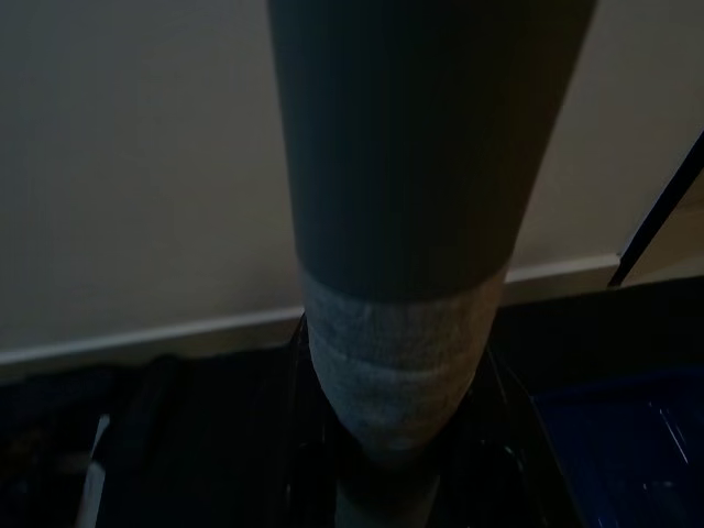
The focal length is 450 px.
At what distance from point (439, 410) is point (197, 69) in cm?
45.9

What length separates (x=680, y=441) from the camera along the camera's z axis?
663 millimetres

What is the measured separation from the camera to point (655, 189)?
0.645 meters

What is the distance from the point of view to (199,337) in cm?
79.7

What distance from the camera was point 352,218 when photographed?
60 millimetres

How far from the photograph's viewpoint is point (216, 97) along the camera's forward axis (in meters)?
0.459

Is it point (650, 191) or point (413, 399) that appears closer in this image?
point (413, 399)

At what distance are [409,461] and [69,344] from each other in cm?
89.7

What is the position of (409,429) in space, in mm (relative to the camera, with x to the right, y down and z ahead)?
(8, 23, 62)

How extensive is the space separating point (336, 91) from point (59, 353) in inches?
36.56

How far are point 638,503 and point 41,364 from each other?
1.004 metres

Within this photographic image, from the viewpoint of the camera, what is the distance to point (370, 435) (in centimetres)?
6.4

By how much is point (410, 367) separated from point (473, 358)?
0.034 feet

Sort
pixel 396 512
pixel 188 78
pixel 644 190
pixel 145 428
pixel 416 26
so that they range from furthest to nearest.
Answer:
pixel 145 428, pixel 644 190, pixel 188 78, pixel 396 512, pixel 416 26

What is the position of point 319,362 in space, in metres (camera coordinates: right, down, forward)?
(-0.005, 0.014, 0.064)

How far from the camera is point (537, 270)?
768mm

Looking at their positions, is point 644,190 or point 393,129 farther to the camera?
point 644,190

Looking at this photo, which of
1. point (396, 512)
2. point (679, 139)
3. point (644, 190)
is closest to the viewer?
point (396, 512)

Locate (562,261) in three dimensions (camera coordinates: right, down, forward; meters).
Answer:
(0.360, -0.006, 0.761)

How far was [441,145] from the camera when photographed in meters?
0.051

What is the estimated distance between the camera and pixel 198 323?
783mm

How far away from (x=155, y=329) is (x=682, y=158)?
2.809ft
